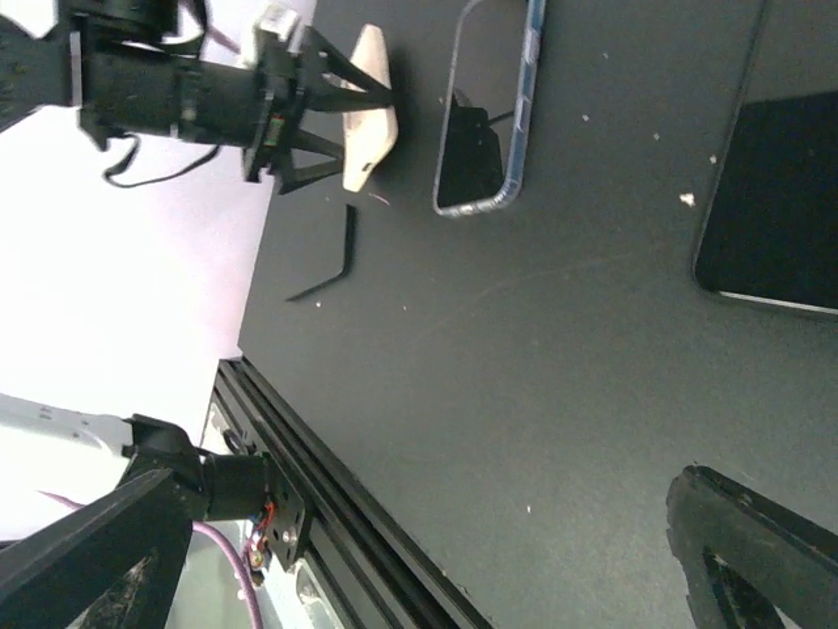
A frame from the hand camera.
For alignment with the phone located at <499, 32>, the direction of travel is right.
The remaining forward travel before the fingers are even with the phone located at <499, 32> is 11.8 in.
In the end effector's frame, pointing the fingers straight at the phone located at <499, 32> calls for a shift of 1.8 in right and 3.7 in up.
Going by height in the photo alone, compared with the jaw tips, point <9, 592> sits lower.
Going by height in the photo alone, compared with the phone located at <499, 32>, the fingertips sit lower.
